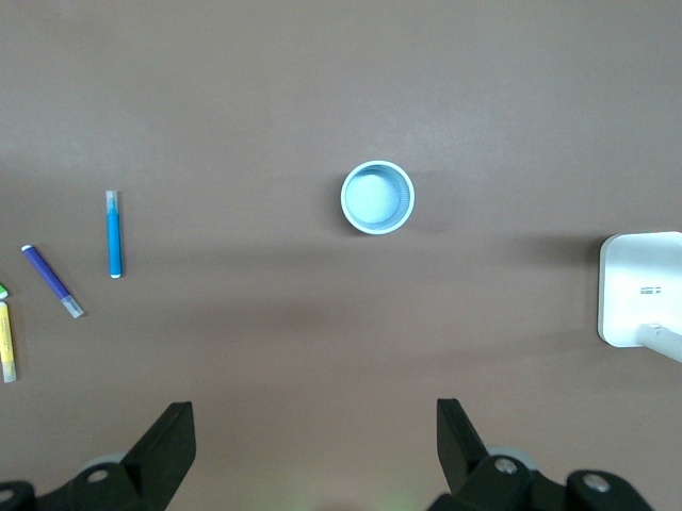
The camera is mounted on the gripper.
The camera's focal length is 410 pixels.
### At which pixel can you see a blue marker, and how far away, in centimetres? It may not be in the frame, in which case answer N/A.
(x=112, y=235), 61.3 cm

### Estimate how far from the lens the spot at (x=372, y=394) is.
64.8 cm

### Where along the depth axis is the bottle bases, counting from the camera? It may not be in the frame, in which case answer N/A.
N/A

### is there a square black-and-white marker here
no

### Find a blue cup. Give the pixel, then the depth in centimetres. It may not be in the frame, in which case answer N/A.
(x=378, y=196), 58.4 cm

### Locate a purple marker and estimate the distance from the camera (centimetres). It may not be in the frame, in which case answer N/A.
(x=52, y=281), 62.9 cm

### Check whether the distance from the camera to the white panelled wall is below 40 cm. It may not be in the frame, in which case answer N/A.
N/A

